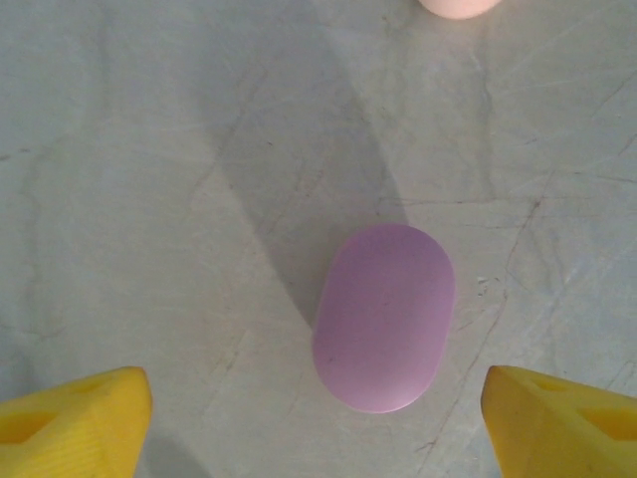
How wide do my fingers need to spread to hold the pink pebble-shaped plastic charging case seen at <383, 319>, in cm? 4.0 centimeters
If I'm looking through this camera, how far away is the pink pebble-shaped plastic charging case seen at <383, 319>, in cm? 11.8 centimeters
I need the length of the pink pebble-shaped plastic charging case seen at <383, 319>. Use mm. 58 millimeters
